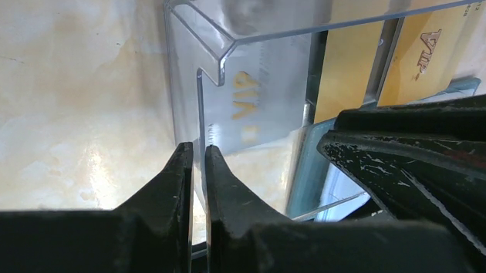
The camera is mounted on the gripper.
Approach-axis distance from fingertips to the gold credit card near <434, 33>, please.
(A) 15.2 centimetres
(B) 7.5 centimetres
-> (B) 7.5 centimetres
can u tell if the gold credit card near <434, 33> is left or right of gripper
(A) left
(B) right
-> (B) right
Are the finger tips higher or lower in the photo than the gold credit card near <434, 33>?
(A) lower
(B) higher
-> (A) lower
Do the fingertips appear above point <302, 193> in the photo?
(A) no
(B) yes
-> (B) yes
